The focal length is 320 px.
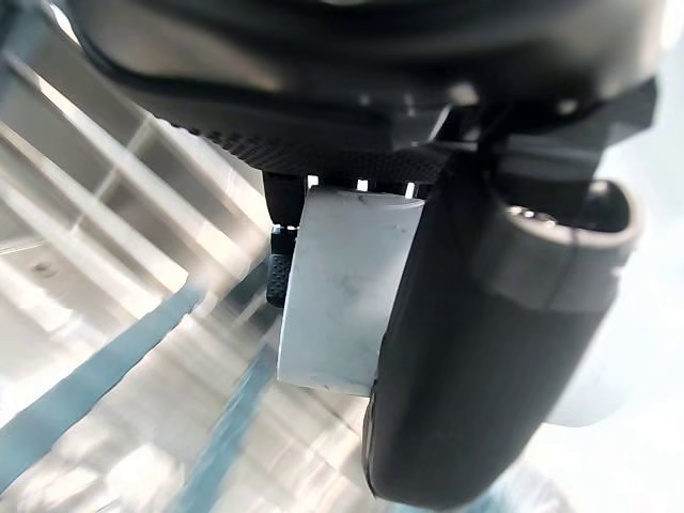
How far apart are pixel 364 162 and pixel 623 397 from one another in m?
0.13

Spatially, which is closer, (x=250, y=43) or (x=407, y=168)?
(x=250, y=43)

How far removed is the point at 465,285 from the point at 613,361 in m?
0.11

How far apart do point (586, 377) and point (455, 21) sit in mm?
113

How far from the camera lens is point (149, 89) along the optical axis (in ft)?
0.15

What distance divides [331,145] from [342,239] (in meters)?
0.03

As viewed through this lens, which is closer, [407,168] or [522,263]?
[522,263]

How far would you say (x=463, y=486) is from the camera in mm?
62

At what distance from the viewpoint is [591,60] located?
3.8 cm

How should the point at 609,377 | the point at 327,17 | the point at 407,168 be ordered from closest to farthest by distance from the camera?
the point at 327,17 < the point at 407,168 < the point at 609,377

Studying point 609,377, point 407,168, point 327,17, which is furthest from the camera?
point 609,377

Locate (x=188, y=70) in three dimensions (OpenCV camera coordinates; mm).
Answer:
(-23, -28, 44)

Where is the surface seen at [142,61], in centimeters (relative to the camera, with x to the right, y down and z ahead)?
(-2.9, -2.9, 4.4)

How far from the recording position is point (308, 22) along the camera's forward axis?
0.128ft

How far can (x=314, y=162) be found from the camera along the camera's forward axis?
0.07 meters

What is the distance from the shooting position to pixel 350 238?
3.22 inches

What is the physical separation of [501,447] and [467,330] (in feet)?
0.08

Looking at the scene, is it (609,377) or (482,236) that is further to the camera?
(609,377)

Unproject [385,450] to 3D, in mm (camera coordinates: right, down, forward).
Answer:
(6, 37, 66)

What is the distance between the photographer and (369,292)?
0.08 m

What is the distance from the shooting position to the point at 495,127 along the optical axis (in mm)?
46

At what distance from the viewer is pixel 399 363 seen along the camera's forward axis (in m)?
0.06
